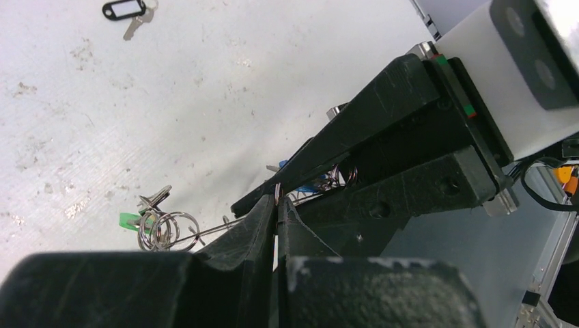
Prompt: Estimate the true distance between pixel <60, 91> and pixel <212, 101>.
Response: In the real scene, pixel <60, 91> and pixel <212, 101> are separated by 163 millimetres, point to point.

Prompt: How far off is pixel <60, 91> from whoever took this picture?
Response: Seen from the camera, pixel <60, 91> lies at a depth of 317 millimetres.

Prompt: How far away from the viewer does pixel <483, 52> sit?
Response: In this image, the depth of pixel <483, 52> is roughly 113 millimetres.

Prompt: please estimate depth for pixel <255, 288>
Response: The camera's distance to pixel <255, 288> comes out to 72 millimetres.

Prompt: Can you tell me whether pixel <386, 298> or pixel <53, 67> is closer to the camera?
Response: In this photo, of pixel <386, 298> and pixel <53, 67>, the one closer to the camera is pixel <386, 298>.

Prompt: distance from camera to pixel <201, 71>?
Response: In this image, the depth of pixel <201, 71> is roughly 384 millimetres.

